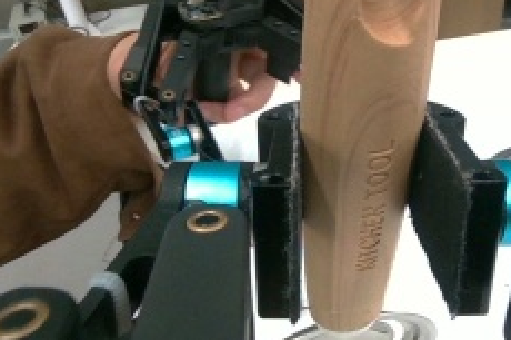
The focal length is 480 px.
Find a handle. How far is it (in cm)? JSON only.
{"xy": [369, 81], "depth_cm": 8.1}
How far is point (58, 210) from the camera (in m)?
0.350
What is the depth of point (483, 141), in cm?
44.3
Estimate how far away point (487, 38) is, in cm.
62.8
